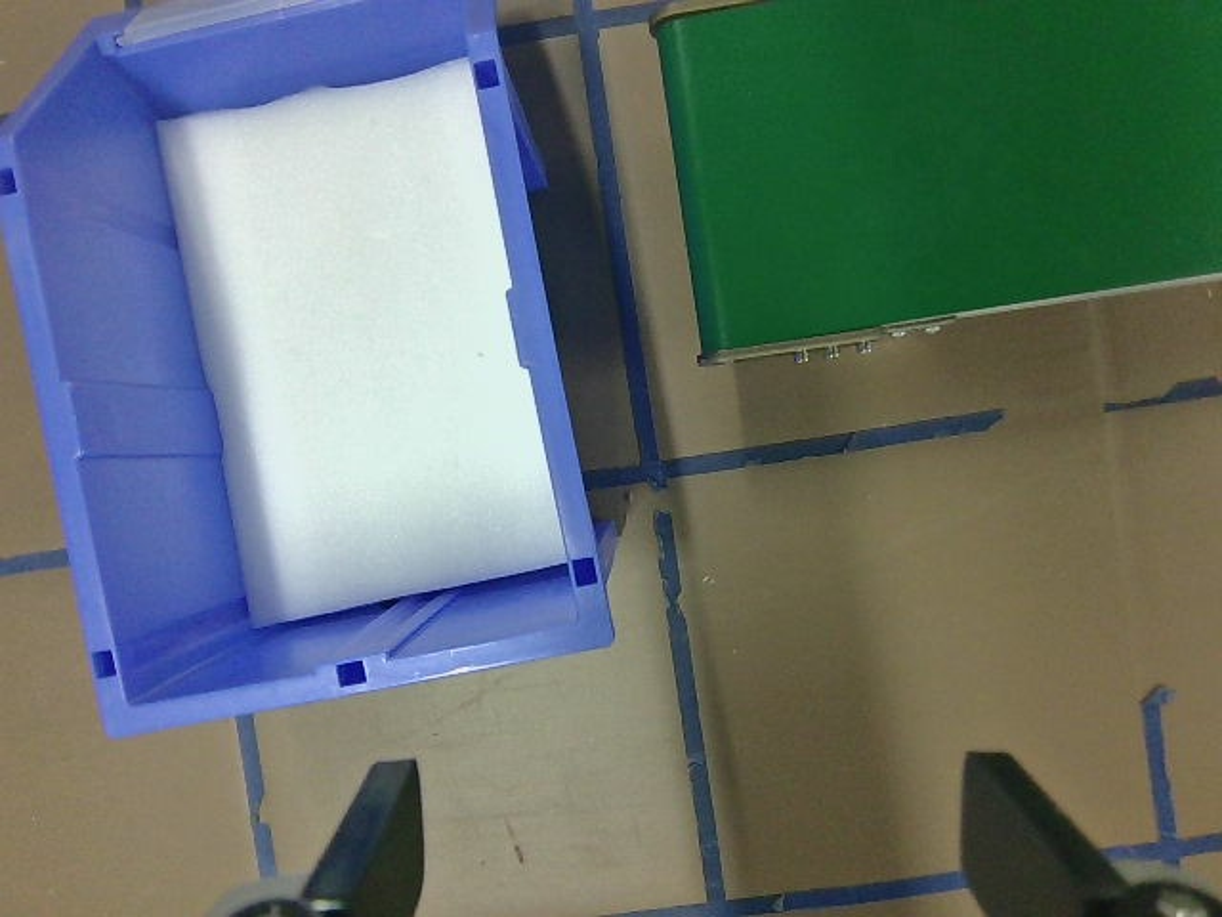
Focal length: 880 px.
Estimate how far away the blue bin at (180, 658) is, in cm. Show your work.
Actual size ≈ 20.1 cm
Opposite edges: (37, 395), (542, 295)
Apparent size = √((542 - 37)² + (395 - 295)²) = 515 px
Distance = focal length · actual size / apparent size = 880 · 20.1 / 515 = 34.3 cm
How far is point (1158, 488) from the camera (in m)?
0.454
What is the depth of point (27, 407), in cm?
48.5
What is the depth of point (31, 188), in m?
0.346
